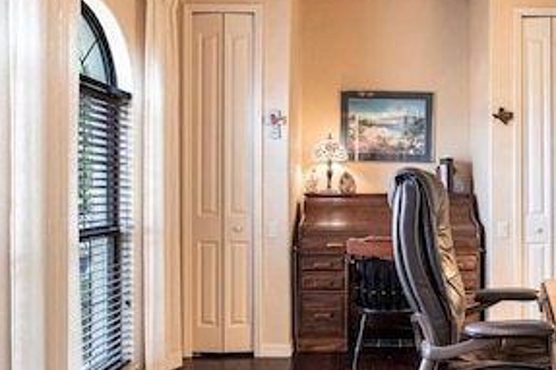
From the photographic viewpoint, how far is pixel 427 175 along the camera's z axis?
6.95ft

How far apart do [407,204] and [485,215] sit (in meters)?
2.50

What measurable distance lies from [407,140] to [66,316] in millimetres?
3186

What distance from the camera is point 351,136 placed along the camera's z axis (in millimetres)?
5141

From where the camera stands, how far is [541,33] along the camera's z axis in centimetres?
406

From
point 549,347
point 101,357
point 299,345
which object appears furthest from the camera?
point 299,345

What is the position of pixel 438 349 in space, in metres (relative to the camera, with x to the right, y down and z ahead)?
(0.56, 0.57, 2.01)

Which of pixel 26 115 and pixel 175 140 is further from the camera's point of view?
pixel 175 140

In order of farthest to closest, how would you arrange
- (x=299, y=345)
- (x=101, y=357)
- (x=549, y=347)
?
(x=299, y=345) → (x=101, y=357) → (x=549, y=347)

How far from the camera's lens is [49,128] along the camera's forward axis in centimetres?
264

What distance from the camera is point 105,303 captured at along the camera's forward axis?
3687 millimetres

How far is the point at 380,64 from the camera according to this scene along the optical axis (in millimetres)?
5128

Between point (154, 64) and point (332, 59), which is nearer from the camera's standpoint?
point (154, 64)

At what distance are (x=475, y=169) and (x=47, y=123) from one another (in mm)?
3225

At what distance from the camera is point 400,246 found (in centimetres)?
208

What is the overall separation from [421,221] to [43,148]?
153 cm

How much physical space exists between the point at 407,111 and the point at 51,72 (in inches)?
125

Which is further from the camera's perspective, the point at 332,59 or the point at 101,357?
the point at 332,59

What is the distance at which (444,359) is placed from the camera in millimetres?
2014

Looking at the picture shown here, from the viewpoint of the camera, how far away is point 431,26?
5039mm

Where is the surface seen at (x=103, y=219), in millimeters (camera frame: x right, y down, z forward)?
(-956, 194, 3663)

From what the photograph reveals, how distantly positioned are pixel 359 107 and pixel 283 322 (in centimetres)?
193

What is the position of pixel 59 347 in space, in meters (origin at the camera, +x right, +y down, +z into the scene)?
(-0.88, 0.67, 2.73)
